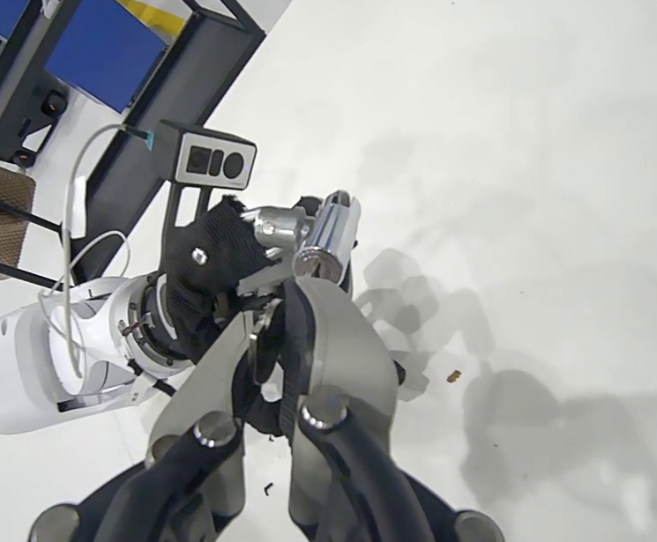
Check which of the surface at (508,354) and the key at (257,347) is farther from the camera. surface at (508,354)
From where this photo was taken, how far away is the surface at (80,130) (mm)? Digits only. 2632
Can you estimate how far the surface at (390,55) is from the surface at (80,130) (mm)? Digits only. 2844
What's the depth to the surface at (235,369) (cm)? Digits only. 10.4
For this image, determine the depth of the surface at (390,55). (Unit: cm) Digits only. 45.0
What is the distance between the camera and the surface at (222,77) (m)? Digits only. 1.060
